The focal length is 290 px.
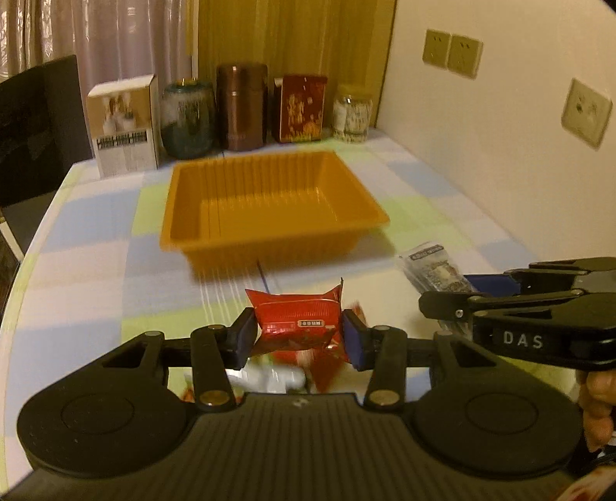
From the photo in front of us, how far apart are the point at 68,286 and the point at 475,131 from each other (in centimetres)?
76.1

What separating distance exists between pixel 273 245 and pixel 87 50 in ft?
4.78

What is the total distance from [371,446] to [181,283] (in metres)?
0.33

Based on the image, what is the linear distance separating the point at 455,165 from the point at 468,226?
0.18m

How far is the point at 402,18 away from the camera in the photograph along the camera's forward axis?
558mm

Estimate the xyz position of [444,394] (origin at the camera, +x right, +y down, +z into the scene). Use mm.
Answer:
(33, 35, 58)

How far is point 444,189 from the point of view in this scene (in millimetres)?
569

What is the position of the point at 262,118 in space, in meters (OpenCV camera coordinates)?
(-0.099, -0.291, 0.588)

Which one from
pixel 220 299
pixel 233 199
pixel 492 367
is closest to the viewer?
pixel 492 367

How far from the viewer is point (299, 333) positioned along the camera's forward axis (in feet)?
0.45

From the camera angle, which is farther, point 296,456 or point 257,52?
point 257,52

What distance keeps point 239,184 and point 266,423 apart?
17.52 inches

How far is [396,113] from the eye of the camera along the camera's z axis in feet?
2.34

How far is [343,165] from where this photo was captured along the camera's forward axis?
17.60 inches

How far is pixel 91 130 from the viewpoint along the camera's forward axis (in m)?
0.41

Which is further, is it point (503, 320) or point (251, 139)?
point (251, 139)

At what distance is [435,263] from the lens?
203mm

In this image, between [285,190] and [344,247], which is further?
[285,190]

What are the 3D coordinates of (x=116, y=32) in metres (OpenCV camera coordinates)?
(-0.905, -1.034, 0.844)

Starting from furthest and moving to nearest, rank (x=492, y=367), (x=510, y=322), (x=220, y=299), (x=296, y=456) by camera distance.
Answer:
(x=220, y=299), (x=510, y=322), (x=492, y=367), (x=296, y=456)

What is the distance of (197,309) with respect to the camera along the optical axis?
0.995 ft

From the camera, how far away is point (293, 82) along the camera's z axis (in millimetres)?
545

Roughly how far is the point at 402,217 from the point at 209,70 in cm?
52.0
